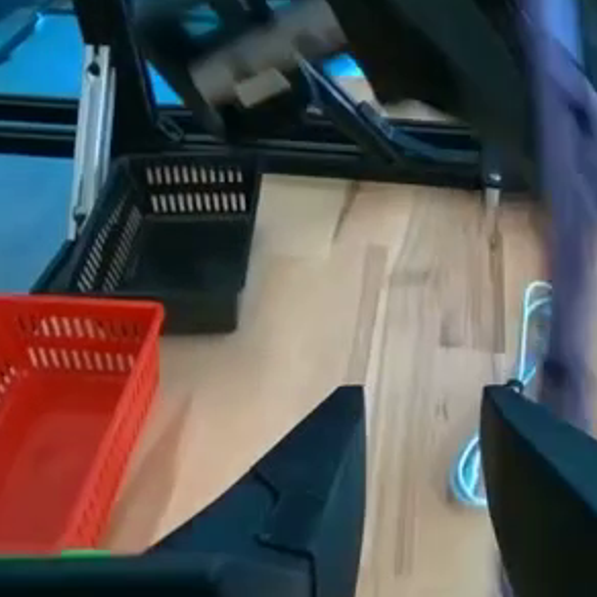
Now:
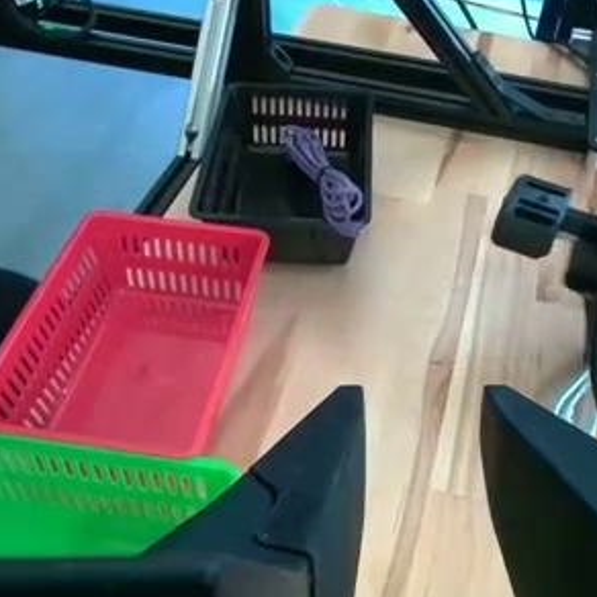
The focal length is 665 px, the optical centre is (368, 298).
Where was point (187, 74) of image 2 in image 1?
[72, 155]
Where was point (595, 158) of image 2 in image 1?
[493, 194]
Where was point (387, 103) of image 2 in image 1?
[278, 161]
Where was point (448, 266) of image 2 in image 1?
[349, 320]
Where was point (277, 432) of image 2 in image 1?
[172, 519]
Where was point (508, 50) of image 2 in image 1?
hidden
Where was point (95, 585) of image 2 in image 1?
on the gripper
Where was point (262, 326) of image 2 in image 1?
[157, 406]
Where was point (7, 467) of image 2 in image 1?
out of view
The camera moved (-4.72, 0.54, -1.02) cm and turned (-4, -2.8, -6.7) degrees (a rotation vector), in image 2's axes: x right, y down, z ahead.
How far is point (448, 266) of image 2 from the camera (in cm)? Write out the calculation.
In image 1: (349, 320)
Lens distortion: small
With the camera's turn undone = (349, 320) rotated by (4, 2.8, 6.7) degrees = (382, 273)
Disparity in x = 382 - 448 = -66 px
Pixels from centre = 382 - 368 = 14 px
Depth = (focal length * move right - pixels from centre * move ahead) / disparity = (665 * (-4.72) - 14 * (-1.02)) / (-66) = (-3138.8 - (-14.28)) / (-66) = -3124.52 / (-66) = 47.3 cm
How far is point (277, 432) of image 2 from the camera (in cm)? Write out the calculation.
In image 1: (172, 519)
Lens distortion: small
With the camera's turn undone = (172, 519) rotated by (4, 2.8, 6.7) degrees = (189, 444)
Disparity in x = 189 - 277 = -88 px
Pixels from centre = 189 - 368 = -179 px
Depth = (focal length * move right - pixels from centre * move ahead) / disparity = (665 * (-4.72) - (-179) * (-1.02)) / (-88) = (-3138.8 - 182.58) / (-88) = -3321.38 / (-88) = 37.7 cm
